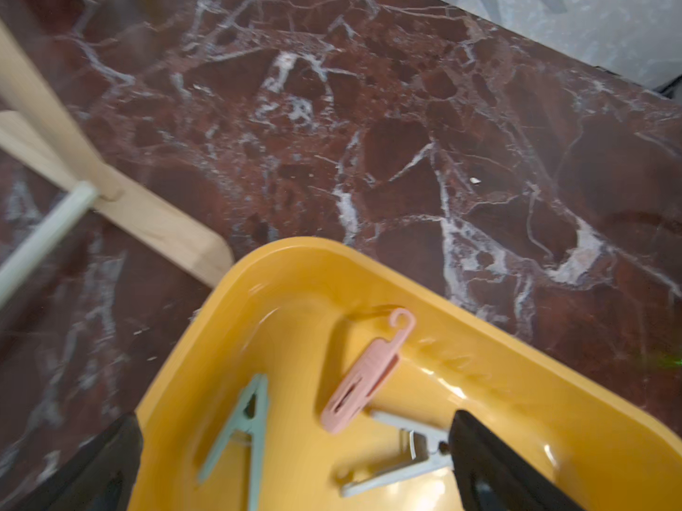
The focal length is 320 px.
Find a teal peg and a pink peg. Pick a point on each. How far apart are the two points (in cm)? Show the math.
Teal peg: pixel (256, 445), depth ≈ 17.9 cm
Pink peg: pixel (368, 373), depth ≈ 17.6 cm
Gap across the image ≈ 7.4 cm
Depth gap = 17.9 − 17.6 = 0.3 cm
Straight-line distance = √(gap across the image² + depth gap²) = √(7.4² + 0.3²) = 7.4 cm
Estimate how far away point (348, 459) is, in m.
0.18
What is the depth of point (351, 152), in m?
0.27
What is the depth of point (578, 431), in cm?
17.0
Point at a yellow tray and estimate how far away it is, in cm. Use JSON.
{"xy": [578, 456], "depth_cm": 17.9}
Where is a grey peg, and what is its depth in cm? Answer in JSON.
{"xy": [403, 476], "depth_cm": 17.2}
